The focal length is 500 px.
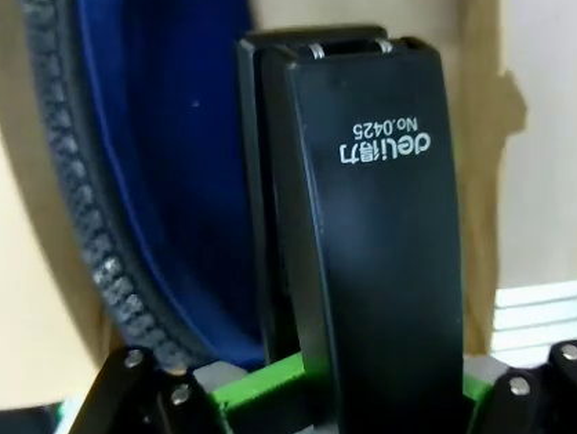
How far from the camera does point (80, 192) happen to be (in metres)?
0.158

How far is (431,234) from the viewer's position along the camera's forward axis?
90 mm

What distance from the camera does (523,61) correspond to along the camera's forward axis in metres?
0.219

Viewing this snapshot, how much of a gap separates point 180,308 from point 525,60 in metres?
0.194

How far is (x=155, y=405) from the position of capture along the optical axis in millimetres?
109

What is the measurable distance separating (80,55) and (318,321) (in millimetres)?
114

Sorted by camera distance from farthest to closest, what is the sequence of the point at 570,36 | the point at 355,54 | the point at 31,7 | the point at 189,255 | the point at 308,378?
the point at 570,36 → the point at 189,255 → the point at 31,7 → the point at 308,378 → the point at 355,54

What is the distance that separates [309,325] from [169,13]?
5.05 inches

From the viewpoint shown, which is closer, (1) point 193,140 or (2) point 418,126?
(2) point 418,126

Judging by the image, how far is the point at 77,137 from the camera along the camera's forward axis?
0.501 ft

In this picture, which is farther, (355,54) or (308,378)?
(308,378)

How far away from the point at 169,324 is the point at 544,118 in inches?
8.03

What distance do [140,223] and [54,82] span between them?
5.5cm

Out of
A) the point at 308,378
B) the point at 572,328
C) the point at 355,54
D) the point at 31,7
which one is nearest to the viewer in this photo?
the point at 355,54

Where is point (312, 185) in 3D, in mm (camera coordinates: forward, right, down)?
(84, 4, -5)

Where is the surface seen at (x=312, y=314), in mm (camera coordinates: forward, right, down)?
(96, 5, 19)

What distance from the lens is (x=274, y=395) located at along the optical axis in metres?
0.112

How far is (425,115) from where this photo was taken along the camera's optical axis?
3.37 inches

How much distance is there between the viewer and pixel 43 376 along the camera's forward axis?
0.722 feet

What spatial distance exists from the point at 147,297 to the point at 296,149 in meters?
0.108

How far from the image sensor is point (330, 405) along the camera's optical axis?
98 millimetres

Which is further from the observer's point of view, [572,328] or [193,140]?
[572,328]

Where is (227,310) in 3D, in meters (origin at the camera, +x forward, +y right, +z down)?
(0.189, -0.024, 0.036)
